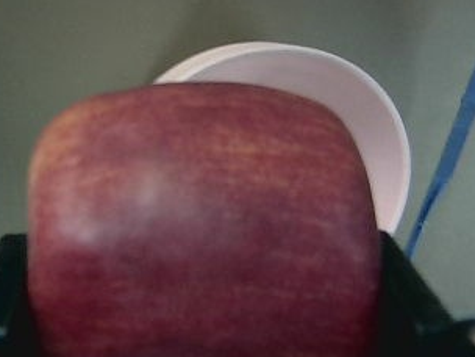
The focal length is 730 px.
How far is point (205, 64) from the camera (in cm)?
27.4
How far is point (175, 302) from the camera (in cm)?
12.8
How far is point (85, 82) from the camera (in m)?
0.30
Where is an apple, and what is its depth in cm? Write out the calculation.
Pixel: (202, 235)
Endpoints: (28, 270), (378, 270)
Apparent size = 378 - 28 = 350 px
Physical size ≈ 6.3 cm
Depth = focal length * physical size / apparent size = 730 * 6.3 / 350 = 13.1 cm
